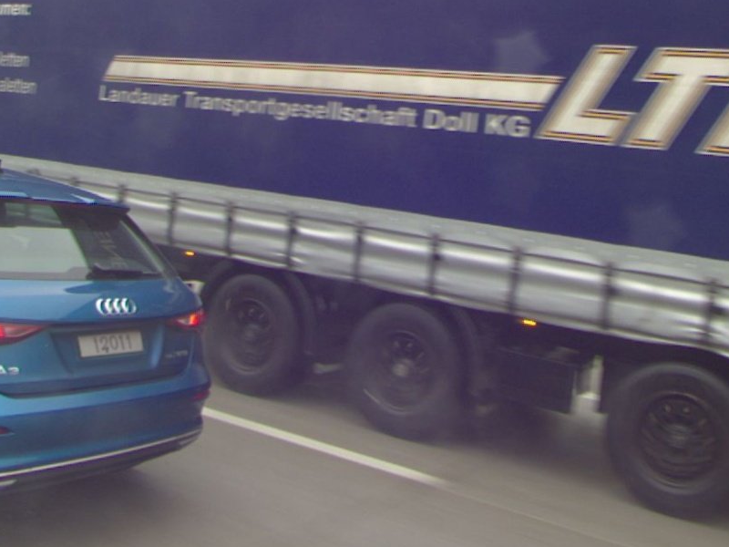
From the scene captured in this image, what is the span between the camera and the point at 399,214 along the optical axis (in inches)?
235

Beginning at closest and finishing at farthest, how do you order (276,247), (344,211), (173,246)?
(173,246) → (276,247) → (344,211)

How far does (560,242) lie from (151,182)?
11.1 ft

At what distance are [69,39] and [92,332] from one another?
5.81 metres

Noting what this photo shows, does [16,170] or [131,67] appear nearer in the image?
[131,67]

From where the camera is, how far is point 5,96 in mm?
8047

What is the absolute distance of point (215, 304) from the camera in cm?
298

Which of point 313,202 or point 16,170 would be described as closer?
point 313,202

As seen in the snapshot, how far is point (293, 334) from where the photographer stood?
113 inches

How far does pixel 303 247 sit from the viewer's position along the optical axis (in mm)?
3323

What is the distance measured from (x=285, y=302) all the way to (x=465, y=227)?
2631 mm

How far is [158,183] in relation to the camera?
23.4 ft

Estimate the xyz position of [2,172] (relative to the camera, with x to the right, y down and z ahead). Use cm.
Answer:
(-328, -88, 810)

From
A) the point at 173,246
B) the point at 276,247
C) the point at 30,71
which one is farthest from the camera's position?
the point at 30,71

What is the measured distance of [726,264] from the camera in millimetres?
4904

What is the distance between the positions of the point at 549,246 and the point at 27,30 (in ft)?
17.2

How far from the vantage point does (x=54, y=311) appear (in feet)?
8.92

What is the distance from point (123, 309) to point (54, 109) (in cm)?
571

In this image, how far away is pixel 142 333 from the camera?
8.47 ft

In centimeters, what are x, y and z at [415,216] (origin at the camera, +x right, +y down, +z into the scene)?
(35, -36, 597)

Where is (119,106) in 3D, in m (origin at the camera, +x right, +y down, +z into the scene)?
(-2.02, -1.32, 7.33)

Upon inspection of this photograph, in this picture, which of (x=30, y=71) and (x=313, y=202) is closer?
(x=313, y=202)

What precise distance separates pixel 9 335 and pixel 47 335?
15 centimetres
